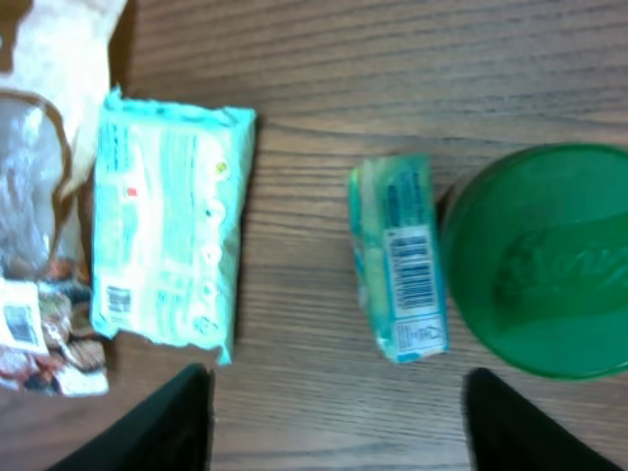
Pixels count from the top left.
(1) From this vantage point, how far off is the point at x=597, y=242, in inches? Just the number.
Solution: 4.2
(2) I'd like to know the distance between the point at x=334, y=102 and the point at x=105, y=141. Give it in inches. Just the number.
Solution: 4.3
(3) Is the point at x=580, y=305 farther from the camera than the point at x=551, y=59?
Solution: no
(4) What's the distance to the point at x=92, y=132 from the camera position, in inches? Just the number.
Solution: 8.6
